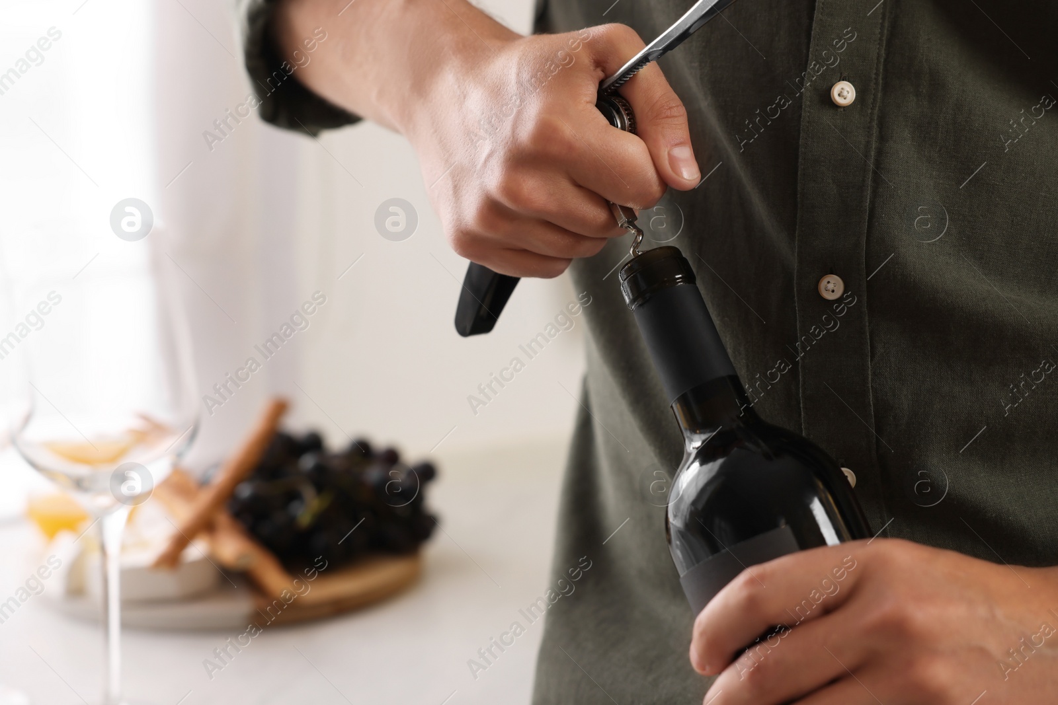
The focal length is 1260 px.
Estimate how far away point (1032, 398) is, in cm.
56.4
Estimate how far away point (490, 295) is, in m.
0.60
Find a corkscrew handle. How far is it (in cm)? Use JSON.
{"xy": [500, 287], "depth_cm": 60.0}
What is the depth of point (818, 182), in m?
0.56
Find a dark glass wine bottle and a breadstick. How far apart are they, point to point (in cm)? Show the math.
Dark glass wine bottle: at (729, 446), depth ≈ 50.0 cm
Breadstick: at (223, 483), depth ≈ 98.9 cm
Difference in the image plane ≈ 32.6 cm
Depth difference = 98.9 − 50.0 = 48.9 cm
Straight-line distance = √(difference in the image plane² + depth difference²) = √(32.6² + 48.9²) = 58.8 cm
